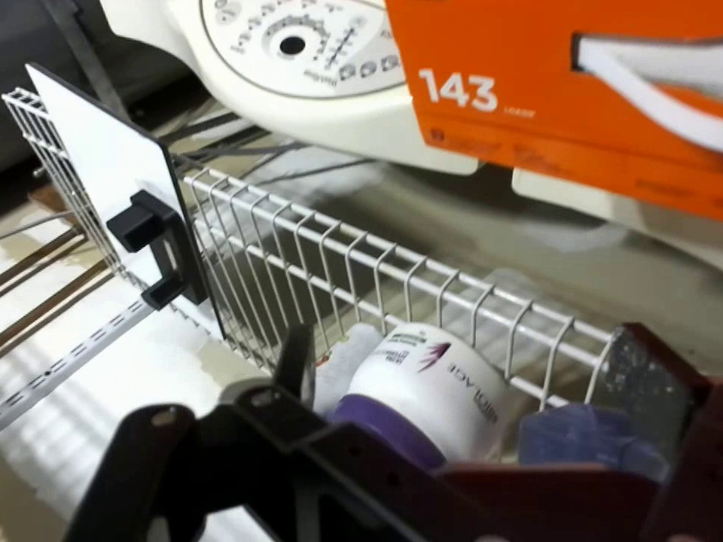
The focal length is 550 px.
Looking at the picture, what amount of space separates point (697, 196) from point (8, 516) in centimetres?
72.6

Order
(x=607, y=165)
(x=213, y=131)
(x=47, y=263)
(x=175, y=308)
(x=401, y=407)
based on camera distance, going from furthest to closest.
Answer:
1. (x=213, y=131)
2. (x=47, y=263)
3. (x=175, y=308)
4. (x=401, y=407)
5. (x=607, y=165)

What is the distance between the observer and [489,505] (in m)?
0.087

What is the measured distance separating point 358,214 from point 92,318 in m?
0.432

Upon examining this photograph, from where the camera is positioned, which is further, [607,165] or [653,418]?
[607,165]

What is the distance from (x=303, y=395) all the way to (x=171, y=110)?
1.218 metres

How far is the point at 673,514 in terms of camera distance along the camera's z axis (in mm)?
75

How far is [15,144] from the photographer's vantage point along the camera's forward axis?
99.0 cm

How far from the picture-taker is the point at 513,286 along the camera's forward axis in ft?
2.528

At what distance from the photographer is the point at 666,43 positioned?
19.7 cm

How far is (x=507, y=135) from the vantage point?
278mm

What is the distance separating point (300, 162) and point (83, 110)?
0.544 m

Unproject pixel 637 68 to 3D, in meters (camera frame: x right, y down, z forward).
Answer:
(0.103, -0.076, 0.207)

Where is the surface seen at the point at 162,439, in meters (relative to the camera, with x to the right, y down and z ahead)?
(-0.036, 0.031, 0.100)

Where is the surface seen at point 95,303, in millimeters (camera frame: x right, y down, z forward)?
(-395, 49, 819)

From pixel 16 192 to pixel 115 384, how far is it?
547mm

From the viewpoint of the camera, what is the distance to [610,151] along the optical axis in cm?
24.6

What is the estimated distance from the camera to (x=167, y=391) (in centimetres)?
70.4

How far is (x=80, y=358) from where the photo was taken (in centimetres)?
74.6

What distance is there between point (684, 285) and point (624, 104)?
605 mm

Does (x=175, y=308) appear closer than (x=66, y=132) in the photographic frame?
No

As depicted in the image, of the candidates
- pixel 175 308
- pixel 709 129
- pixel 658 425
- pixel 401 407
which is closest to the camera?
pixel 658 425

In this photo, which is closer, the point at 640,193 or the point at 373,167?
the point at 640,193
